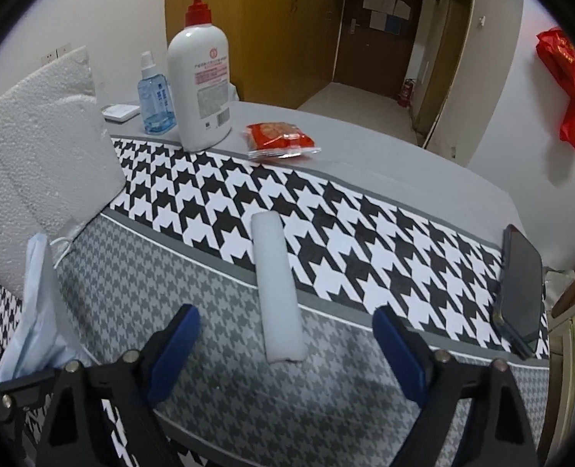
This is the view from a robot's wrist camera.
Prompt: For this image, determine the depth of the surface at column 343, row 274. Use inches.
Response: 6.4

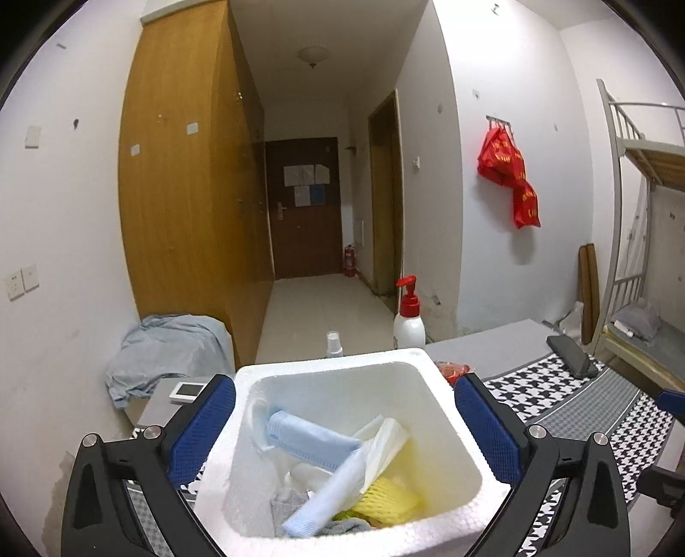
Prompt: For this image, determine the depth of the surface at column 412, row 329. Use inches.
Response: 13.3

